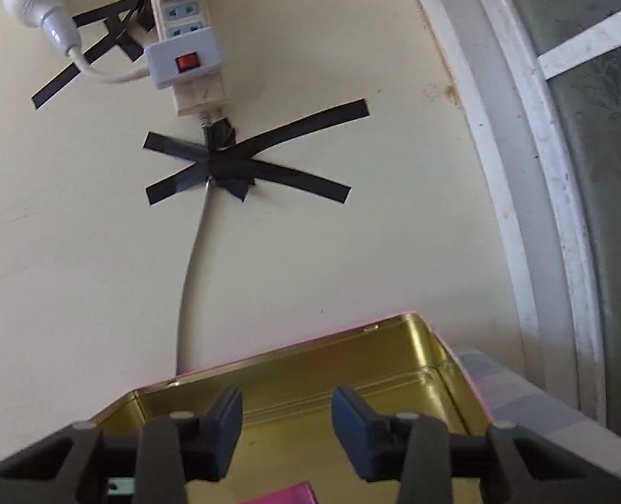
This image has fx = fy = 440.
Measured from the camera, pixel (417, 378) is 386 mm away.
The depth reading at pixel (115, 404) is 386 mm.
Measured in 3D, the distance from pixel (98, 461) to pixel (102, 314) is 390 mm.
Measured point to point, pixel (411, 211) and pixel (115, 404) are 354 mm apart.
